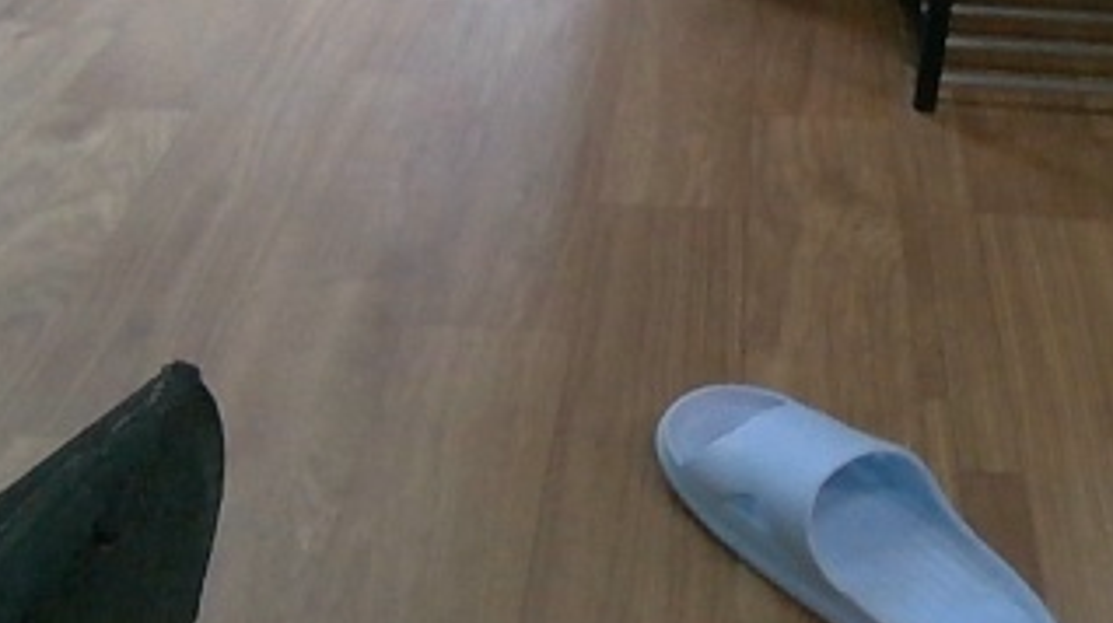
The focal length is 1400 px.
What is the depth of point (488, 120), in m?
1.06
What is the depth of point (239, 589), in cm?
69.0
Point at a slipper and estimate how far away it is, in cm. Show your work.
Position in the image: (827, 505)
Endpoints: (816, 611), (925, 470)
Size in the image = sqrt((925 - 816)**2 + (611 - 470)**2) = 178 px
Actual size ~ 8.9 cm
Distance from the camera = focal length * actual size / size in the image = 1400 * 8.9 / 178 = 70.0 cm
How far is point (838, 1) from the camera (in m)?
1.24
